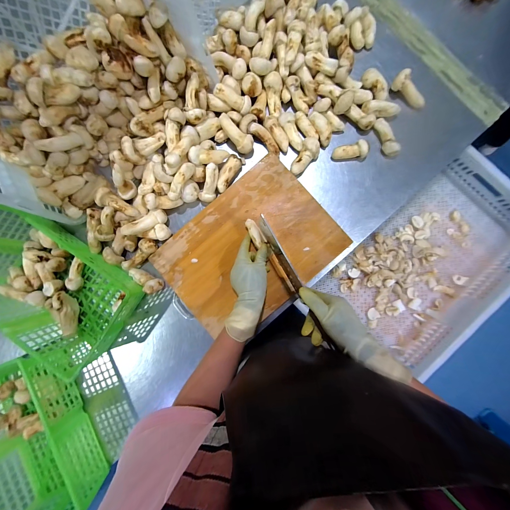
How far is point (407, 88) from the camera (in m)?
0.483
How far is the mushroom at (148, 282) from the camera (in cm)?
50.9
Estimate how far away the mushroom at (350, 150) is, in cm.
51.3
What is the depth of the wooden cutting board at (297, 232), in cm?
50.9
